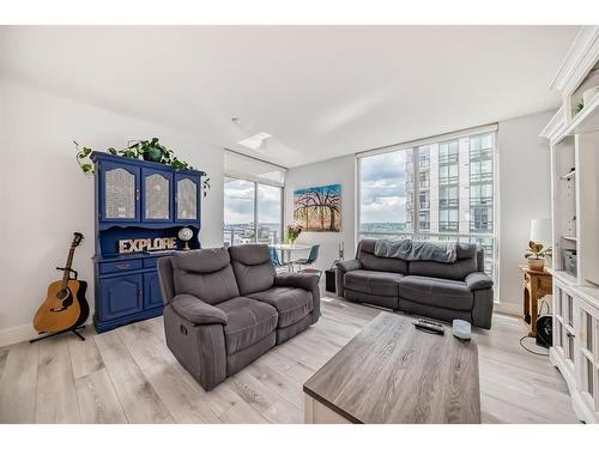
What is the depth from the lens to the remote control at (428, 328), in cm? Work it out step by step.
Edge pixels: (413, 322), (445, 331)
Physical span parallel to the image plane ≈ 25.0 cm
Span in pixels = √((445 - 413)² + (331 - 322)²) = 33 px
Focal length ≈ 220 px
Distance from the camera = focal length × physical span / span in pixels = 220 × 25.0 / 33 = 166.7 cm
